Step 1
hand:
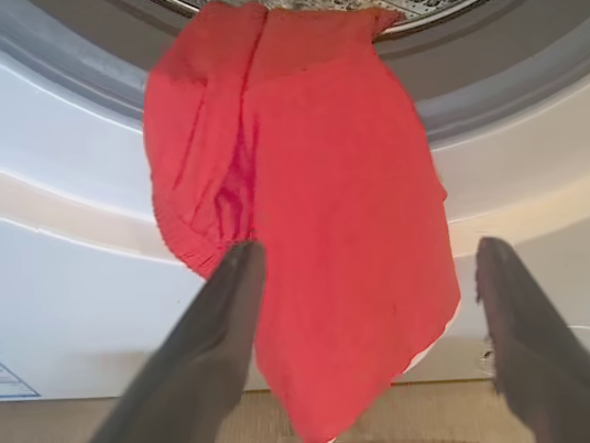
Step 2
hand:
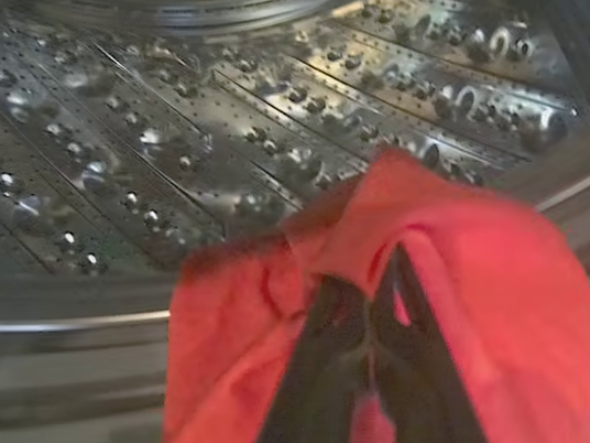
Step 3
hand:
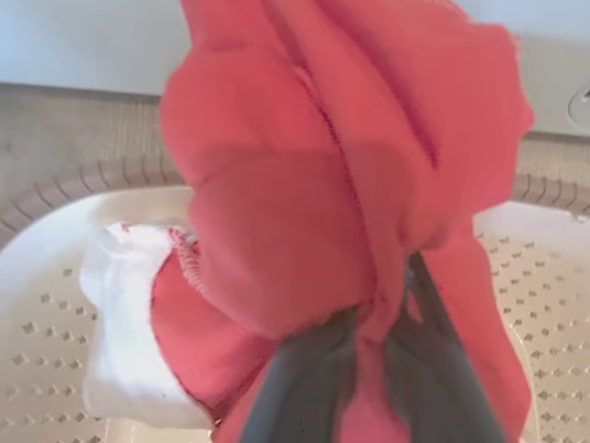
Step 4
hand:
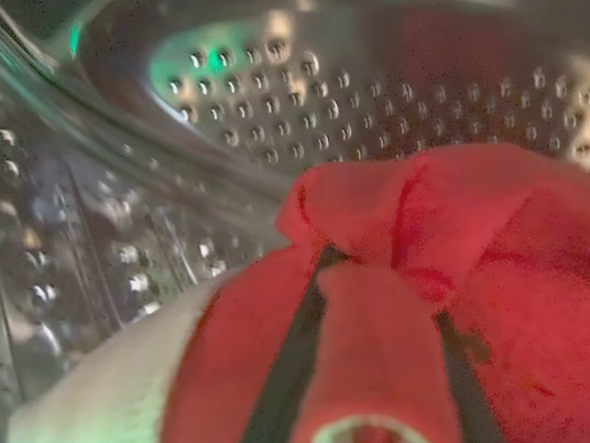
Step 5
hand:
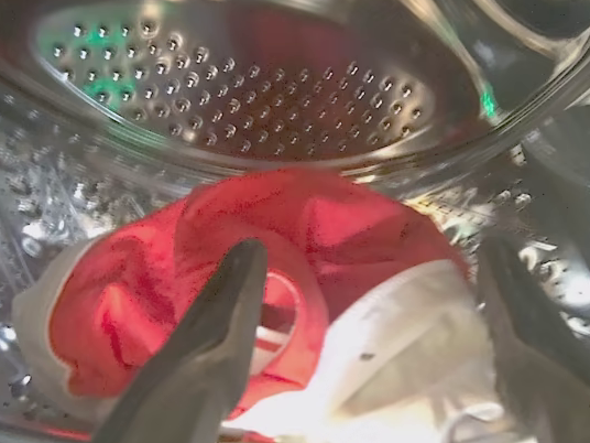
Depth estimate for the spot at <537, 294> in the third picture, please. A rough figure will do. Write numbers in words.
Twenty-seven centimetres.

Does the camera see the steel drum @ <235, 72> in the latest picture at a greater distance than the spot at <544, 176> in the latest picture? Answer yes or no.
Yes.

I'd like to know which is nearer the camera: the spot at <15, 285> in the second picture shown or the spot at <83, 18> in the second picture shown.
The spot at <15, 285> in the second picture shown.

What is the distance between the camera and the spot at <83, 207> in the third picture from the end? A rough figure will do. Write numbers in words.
Twenty-four centimetres.

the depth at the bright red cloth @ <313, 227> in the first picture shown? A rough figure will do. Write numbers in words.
Twenty-six centimetres.

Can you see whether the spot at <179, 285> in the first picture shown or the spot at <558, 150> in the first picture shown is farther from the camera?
The spot at <179, 285> in the first picture shown.

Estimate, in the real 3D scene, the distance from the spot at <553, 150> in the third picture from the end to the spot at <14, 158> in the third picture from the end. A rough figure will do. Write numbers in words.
Thirty-eight centimetres.

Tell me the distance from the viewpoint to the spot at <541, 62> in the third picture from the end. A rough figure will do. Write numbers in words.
Twenty-seven centimetres.

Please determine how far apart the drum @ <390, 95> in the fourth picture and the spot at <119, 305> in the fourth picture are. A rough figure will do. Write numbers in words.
Seventeen centimetres.

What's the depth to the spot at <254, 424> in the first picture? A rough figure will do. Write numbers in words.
Fifty-two centimetres.

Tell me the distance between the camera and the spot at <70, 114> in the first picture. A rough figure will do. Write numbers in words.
Twenty-six centimetres.

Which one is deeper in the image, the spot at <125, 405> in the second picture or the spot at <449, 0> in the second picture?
The spot at <449, 0> in the second picture.

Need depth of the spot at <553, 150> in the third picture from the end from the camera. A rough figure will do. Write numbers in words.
Thirty-nine centimetres.

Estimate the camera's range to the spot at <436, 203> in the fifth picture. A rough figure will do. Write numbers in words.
Thirty-nine centimetres.

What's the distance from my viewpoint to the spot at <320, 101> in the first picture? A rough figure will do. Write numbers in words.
Twenty-four centimetres.

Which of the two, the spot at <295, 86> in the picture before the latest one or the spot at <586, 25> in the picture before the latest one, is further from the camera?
The spot at <295, 86> in the picture before the latest one.

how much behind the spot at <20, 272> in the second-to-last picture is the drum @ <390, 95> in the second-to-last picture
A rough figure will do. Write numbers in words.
Four centimetres.

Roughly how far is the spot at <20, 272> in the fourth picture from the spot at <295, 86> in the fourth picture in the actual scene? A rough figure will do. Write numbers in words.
Sixteen centimetres.

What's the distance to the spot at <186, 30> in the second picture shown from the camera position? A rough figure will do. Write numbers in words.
Forty-one centimetres.

